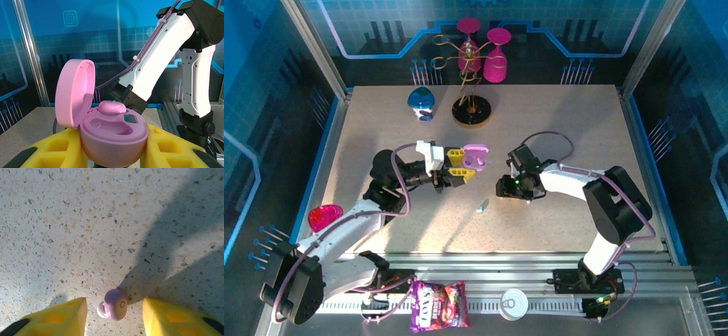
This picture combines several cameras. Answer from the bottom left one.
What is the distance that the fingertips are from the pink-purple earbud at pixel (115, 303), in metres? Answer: approx. 0.005 m
